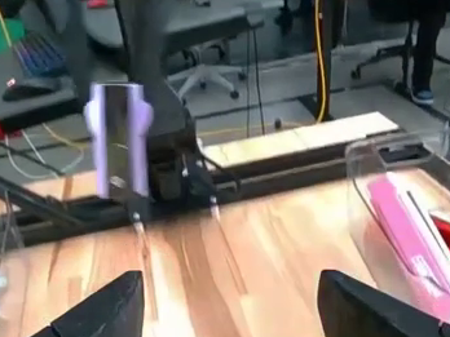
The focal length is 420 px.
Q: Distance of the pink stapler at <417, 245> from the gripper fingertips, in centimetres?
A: 31.2 cm
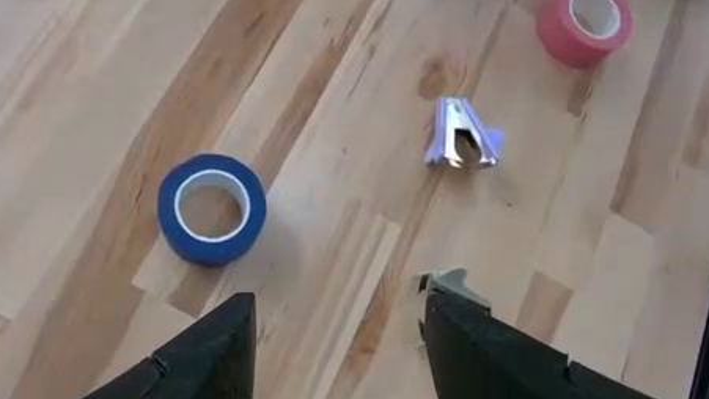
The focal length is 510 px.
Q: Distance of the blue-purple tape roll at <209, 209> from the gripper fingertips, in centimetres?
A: 21.3 cm
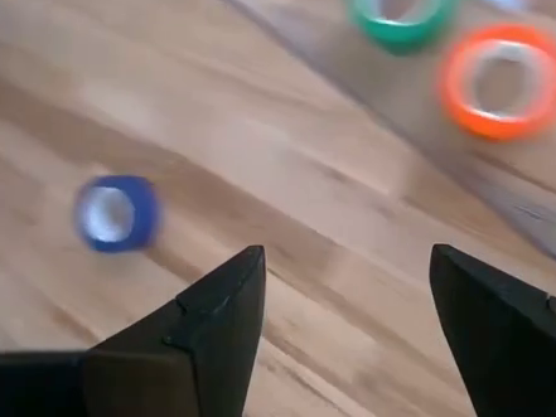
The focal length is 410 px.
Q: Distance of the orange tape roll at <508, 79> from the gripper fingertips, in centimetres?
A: 18.8 cm
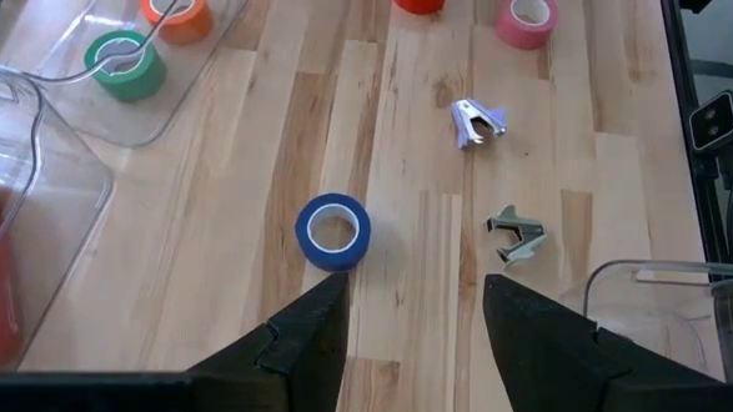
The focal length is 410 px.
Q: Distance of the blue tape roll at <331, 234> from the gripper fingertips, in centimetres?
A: 25.1 cm
